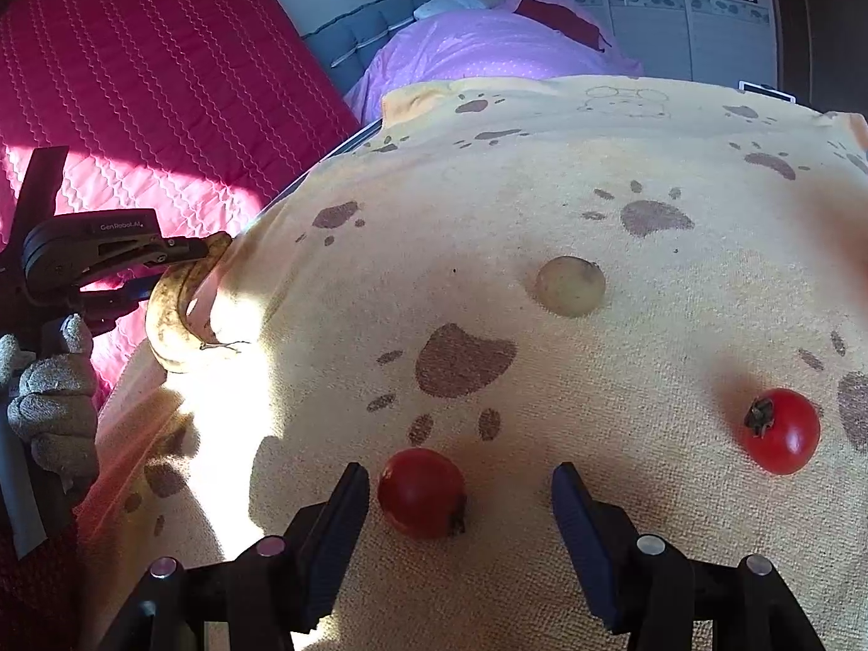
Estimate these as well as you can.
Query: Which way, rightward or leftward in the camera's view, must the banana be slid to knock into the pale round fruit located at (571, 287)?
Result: rightward
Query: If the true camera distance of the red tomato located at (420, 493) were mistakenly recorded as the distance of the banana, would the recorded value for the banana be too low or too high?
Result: too low
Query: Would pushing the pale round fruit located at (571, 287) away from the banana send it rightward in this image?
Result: yes
